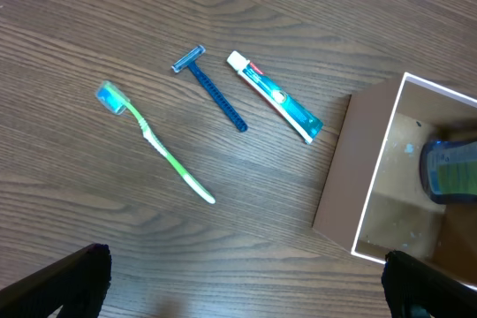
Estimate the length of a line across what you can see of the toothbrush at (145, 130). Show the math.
Physical size ≈ 18.4 cm
Endpoints: (101, 86), (215, 201)
Apparent size = √((215 - 101)² + (201 - 86)²) = 162 px
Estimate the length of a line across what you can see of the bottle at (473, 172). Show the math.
Physical size ≈ 7.1 cm
Endpoints: (473, 140), (473, 201)
Apparent size = 201 - 140 = 61 px
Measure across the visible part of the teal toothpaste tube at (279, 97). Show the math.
Physical size ≈ 14.3 cm
Endpoints: (233, 51), (316, 134)
Apparent size = √((316 - 233)² + (134 - 51)²) = 117 px
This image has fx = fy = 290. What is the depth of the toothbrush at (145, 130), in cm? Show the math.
Distance = focal length × physical size / apparent size = 290 × 18.4 / 162 = 32.9 cm
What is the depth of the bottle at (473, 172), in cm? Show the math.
Distance = focal length × physical size / apparent size = 290 × 7.1 / 61 = 33.8 cm
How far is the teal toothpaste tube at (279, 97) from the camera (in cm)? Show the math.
Distance = focal length × physical size / apparent size = 290 × 14.3 / 117 = 35.4 cm
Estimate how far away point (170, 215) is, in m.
0.346
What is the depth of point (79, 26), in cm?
32.9
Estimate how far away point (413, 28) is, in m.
0.392
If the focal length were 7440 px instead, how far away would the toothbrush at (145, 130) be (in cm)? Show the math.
Distance = focal length × physical size / apparent size = 7440 × 18.4 / 162 = 845.0 cm
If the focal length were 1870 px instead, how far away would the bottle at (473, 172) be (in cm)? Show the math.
Distance = focal length × physical size / apparent size = 1870 × 7.1 / 61 = 217.7 cm
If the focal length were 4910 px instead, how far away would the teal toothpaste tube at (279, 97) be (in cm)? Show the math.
Distance = focal length × physical size / apparent size = 4910 × 14.3 / 117 = 600.1 cm
